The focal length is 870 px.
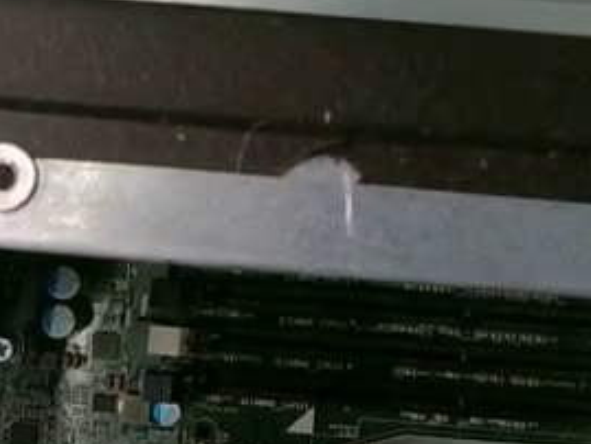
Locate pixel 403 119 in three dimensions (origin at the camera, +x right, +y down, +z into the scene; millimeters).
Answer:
(8, -7, 61)

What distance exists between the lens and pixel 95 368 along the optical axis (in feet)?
0.697

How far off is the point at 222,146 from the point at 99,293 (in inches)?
6.20

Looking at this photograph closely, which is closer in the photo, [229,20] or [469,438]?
[229,20]

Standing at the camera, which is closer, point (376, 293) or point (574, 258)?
point (574, 258)

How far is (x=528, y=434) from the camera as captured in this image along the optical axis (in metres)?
0.209

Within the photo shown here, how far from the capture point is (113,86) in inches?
2.42

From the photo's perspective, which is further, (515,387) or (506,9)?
(506,9)

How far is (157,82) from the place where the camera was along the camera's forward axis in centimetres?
6.1

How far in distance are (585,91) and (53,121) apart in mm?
38

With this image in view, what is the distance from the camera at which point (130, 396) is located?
21.0 cm

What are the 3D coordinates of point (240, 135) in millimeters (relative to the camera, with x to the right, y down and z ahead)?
(-4, -6, 62)

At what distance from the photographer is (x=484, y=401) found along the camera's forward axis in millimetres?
209

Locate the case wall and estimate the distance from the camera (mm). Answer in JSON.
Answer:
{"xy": [313, 212], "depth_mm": 62}

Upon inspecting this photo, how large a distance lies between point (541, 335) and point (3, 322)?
0.128 meters

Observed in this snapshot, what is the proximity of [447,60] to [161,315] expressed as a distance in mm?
158

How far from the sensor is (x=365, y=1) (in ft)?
0.793

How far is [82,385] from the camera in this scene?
0.697ft
